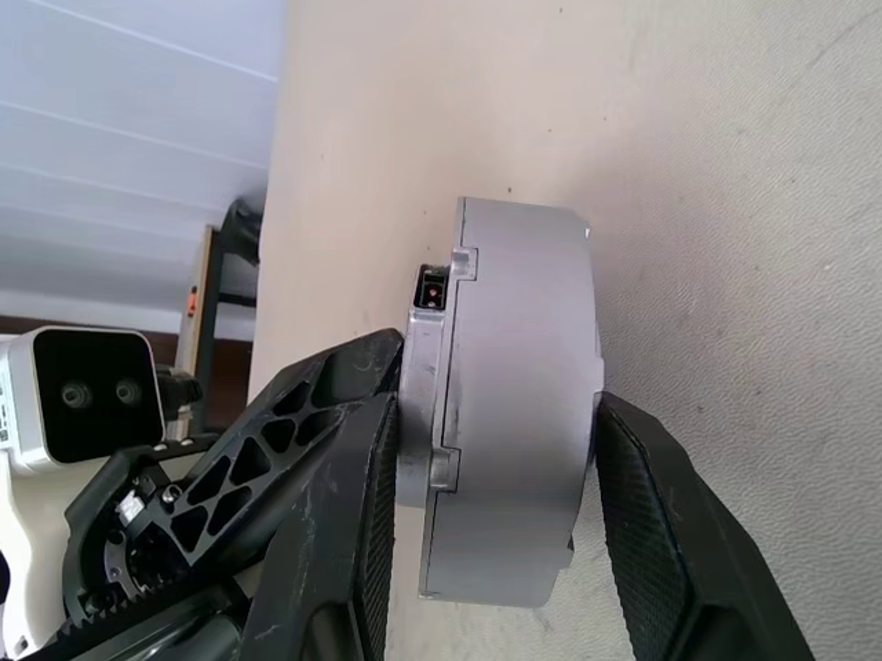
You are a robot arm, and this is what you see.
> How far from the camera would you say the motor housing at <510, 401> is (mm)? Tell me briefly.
Relative to the camera, the motor housing at <510, 401> sits at a depth of 86 mm.
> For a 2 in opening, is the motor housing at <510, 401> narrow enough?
yes
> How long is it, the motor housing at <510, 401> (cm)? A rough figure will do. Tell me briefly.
The estimated length of the motor housing at <510, 401> is 7 cm.
